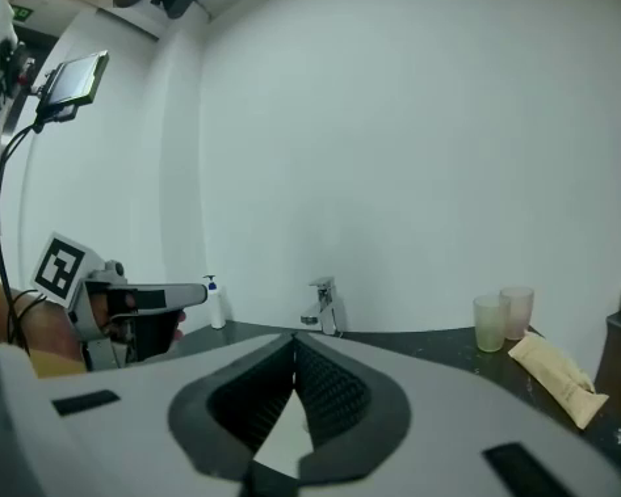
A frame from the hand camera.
Depth ordering question: pixel <443, 349> in front of pixel <402, 345> relative to the camera? True or false?
True.
Depth ordering question: pixel <406, 106> in front of pixel <198, 201> relative to the camera? True or false?
True.
Depth ordering question: pixel <348, 57> in front of pixel <189, 169> relative to the camera? True or false?
True.
Guess how far pixel <440, 140> is from the lens. Use millimetres.
449 mm.
How far is pixel <406, 106> away from pixel <402, 345>? Use millimetres.
645 mm.
Estimate the true distance between pixel <189, 169> and pixel <198, 201>. Use millimetres.
152 mm.
